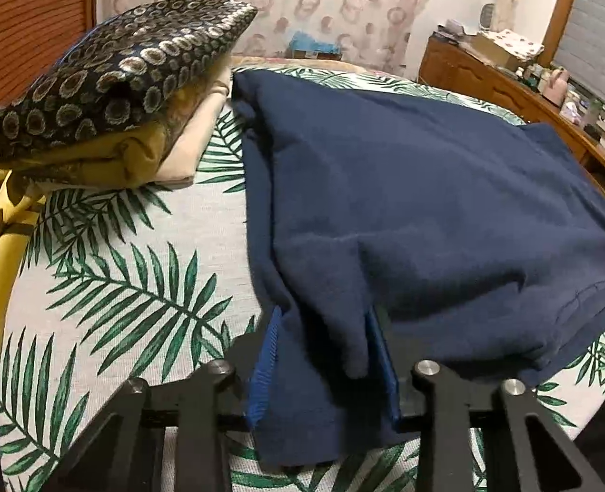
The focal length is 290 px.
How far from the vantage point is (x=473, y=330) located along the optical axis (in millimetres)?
118

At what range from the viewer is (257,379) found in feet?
0.25

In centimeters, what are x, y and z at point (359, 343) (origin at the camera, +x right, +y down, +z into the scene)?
(2.1, 3.6, 10.2)

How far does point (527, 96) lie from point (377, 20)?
1127 mm

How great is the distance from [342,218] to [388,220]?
1.01 inches

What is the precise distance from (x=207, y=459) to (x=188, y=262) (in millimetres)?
105

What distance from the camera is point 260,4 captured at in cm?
137.2

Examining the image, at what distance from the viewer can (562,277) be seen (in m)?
0.15

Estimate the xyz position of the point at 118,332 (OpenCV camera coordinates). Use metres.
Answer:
(-0.084, 0.039, 0.108)

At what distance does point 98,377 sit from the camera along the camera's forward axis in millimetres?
93

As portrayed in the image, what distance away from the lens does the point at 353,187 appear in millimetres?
158

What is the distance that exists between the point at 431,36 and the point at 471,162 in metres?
2.18

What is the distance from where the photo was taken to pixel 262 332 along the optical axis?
97 mm

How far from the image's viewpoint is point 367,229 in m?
0.14

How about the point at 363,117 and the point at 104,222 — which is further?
the point at 363,117

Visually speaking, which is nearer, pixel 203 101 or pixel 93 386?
pixel 93 386

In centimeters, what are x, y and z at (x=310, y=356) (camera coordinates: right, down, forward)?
(0.3, 4.4, 11.1)

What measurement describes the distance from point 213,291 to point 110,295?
0.177 ft

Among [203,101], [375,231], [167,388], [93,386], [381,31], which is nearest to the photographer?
[167,388]

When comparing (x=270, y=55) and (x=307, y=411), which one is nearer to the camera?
(x=307, y=411)

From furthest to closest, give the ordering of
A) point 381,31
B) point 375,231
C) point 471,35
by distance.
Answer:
point 381,31 > point 471,35 > point 375,231

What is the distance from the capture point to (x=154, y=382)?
9.8cm

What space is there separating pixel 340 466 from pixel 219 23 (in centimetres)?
31.9
